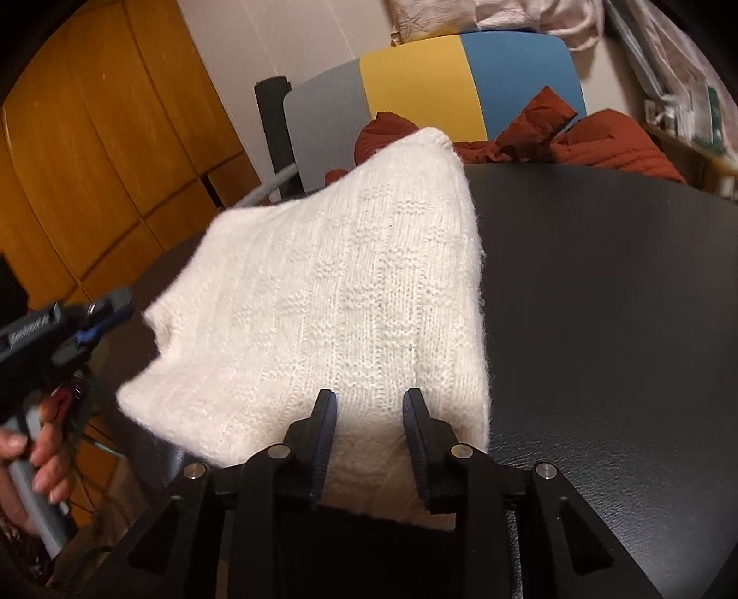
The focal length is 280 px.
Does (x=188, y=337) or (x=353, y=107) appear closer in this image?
(x=188, y=337)

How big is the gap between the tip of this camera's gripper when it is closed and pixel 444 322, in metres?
0.050

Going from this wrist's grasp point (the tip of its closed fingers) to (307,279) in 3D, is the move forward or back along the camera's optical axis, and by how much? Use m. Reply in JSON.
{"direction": "forward", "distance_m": 0.035}

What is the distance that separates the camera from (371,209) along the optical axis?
162 mm

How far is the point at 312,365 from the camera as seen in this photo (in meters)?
0.145

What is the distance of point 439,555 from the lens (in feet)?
0.308

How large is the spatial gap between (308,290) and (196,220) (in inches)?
49.71

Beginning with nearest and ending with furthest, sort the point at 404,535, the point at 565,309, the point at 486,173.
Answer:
the point at 404,535 → the point at 565,309 → the point at 486,173

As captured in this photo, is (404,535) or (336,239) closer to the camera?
(404,535)

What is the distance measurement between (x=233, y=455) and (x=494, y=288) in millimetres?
204

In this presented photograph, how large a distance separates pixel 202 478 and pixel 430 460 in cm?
7.0

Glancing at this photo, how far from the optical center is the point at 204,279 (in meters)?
0.211

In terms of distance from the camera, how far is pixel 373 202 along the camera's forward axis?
0.536ft

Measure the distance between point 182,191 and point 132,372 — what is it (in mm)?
1064

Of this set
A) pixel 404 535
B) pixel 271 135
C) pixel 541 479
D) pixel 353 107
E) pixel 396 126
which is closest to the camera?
pixel 541 479

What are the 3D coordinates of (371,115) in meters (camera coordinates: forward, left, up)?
(0.783, -0.016, 0.701)

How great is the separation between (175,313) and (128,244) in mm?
1002

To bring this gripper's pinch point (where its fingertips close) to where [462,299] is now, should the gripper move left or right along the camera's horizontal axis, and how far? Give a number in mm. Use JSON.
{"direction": "right", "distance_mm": 46}

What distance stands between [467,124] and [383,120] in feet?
0.927

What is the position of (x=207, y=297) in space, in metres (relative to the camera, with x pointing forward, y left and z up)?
(0.200, 0.127, 0.018)

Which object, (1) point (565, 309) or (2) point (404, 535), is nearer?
(2) point (404, 535)

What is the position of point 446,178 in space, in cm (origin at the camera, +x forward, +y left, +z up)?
(16.5, -5.3, 9.4)

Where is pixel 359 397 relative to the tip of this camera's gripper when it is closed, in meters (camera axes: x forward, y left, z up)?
(0.003, 0.005, -0.001)

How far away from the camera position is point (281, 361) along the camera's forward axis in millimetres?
153

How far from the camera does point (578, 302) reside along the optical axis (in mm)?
159

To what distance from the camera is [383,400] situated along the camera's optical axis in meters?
0.129

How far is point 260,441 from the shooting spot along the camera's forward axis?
0.129 meters
